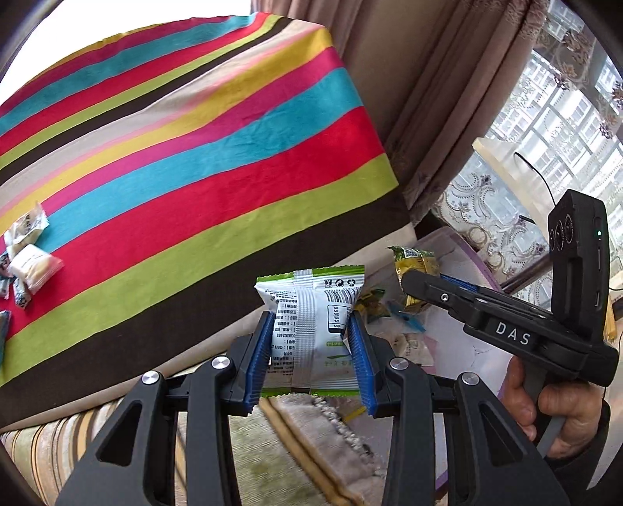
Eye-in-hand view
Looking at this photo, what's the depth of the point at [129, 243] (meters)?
0.176 meters.
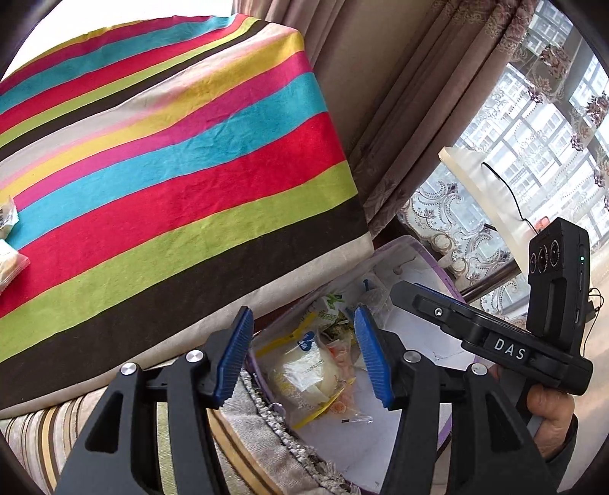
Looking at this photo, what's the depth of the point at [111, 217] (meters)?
0.171 meters.
